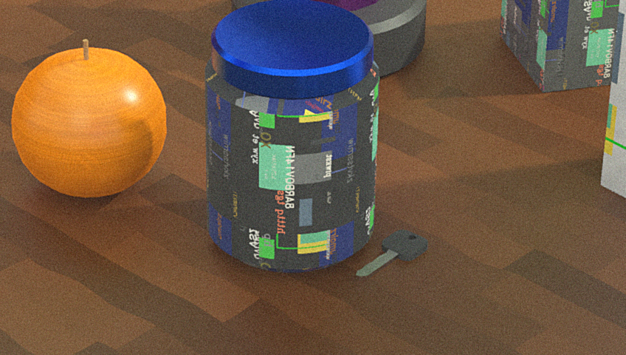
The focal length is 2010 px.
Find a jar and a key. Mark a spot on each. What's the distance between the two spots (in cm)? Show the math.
Jar: at (291, 134), depth ≈ 89.7 cm
Key: at (394, 251), depth ≈ 95.4 cm
Offset across the image ≈ 7.2 cm
Depth offset = 95.4 − 89.7 = 5.7 cm
Straight-line distance = √(offset across the image² + depth offset²) = √(7.2² + 5.7²) = 9.2 cm
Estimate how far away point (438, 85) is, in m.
1.10
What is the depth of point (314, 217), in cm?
92.2
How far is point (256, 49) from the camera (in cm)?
90.2
